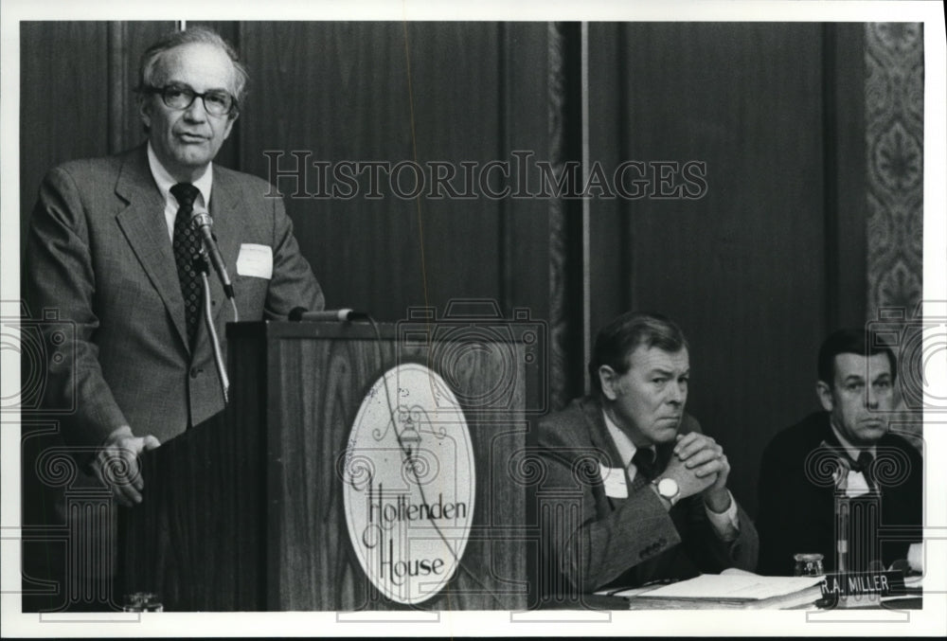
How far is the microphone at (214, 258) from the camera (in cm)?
835.2
